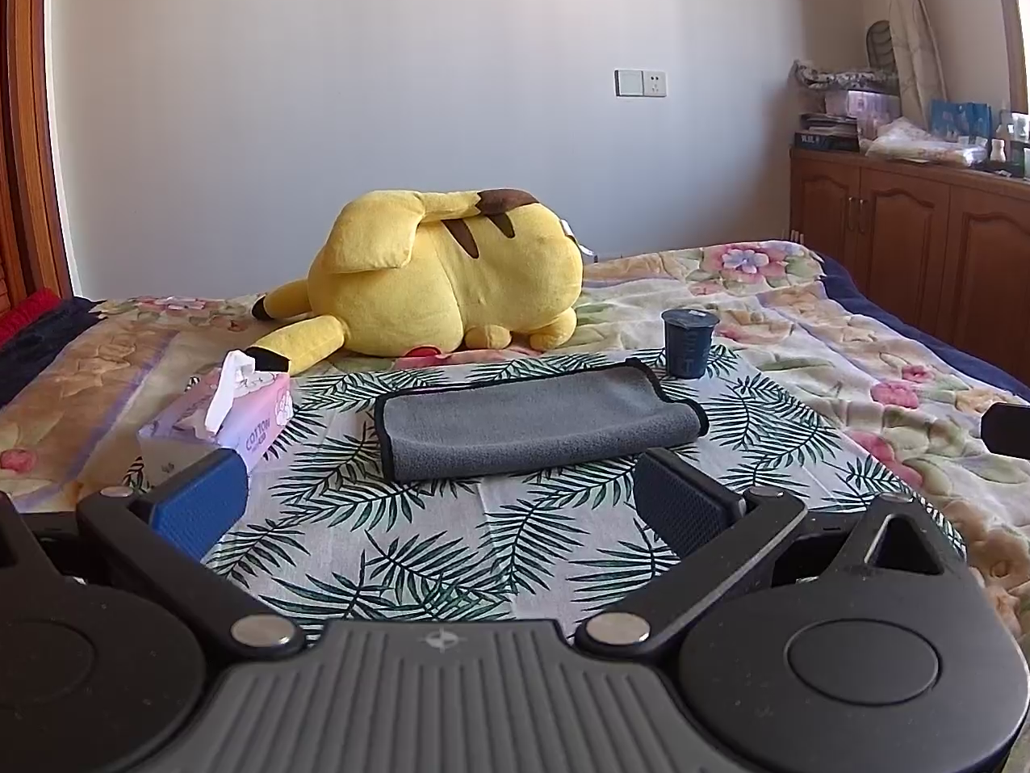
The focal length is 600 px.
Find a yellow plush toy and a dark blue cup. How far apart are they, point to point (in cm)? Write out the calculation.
Yellow plush toy: at (440, 281), depth ≈ 79.9 cm
Dark blue cup: at (688, 342), depth ≈ 63.1 cm
Gap in the image plane ≈ 28.6 cm
Depth gap = 79.9 - 63.1 = 16.8 cm
Total distance = sqrt(gap in the image plane^2 + depth gap^2) = sqrt(28.6^2 + 16.8^2) = 33.2 cm
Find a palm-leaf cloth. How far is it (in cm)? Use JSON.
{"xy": [440, 531], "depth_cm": 41.4}
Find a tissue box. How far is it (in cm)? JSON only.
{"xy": [222, 418], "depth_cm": 46.6}
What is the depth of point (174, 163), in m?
1.702
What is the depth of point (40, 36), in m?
1.464
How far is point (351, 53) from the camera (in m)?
1.646
